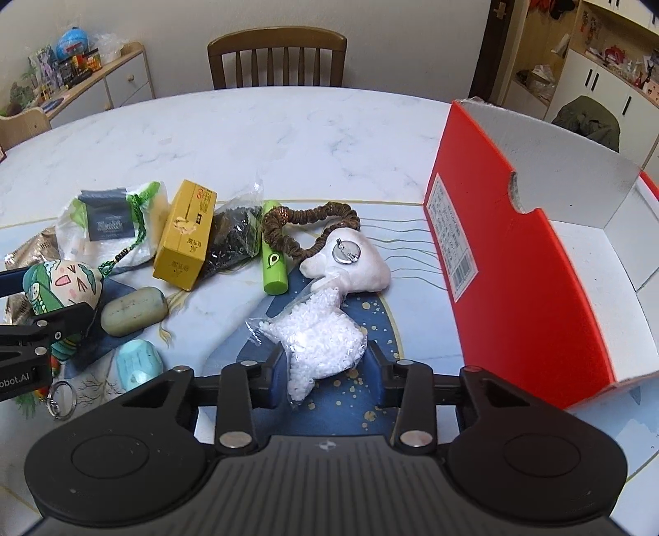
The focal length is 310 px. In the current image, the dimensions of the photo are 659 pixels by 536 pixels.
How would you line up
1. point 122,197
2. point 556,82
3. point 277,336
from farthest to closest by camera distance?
point 556,82
point 122,197
point 277,336

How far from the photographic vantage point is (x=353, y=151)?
1.053 feet

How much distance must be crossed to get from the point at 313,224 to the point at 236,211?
0.205 ft

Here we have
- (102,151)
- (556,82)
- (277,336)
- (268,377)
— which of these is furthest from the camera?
(556,82)

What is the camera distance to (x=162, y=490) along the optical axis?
0.123 ft

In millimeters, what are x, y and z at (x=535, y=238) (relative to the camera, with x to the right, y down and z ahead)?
(96, -17, 117)

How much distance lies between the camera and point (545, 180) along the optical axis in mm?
236

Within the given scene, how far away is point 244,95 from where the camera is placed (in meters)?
0.417

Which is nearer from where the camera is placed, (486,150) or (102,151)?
(486,150)

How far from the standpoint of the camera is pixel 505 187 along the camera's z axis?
139 millimetres

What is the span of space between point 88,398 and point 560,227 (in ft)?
1.525

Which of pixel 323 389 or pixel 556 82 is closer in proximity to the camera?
pixel 323 389

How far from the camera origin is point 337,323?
14.8 centimetres

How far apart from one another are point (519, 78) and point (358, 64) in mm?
2116

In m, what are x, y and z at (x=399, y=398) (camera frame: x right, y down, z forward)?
(0.024, 0.041, 0.095)

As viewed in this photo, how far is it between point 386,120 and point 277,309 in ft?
1.024

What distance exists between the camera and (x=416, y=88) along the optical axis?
1.021 metres

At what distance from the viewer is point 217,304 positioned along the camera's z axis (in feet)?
0.668

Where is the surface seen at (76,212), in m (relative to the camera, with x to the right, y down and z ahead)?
(-0.201, -0.050, 0.185)

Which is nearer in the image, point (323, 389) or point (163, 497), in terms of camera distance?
point (163, 497)

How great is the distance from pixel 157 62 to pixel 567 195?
1297 mm

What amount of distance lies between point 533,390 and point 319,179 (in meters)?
0.251

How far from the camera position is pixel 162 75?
882 mm
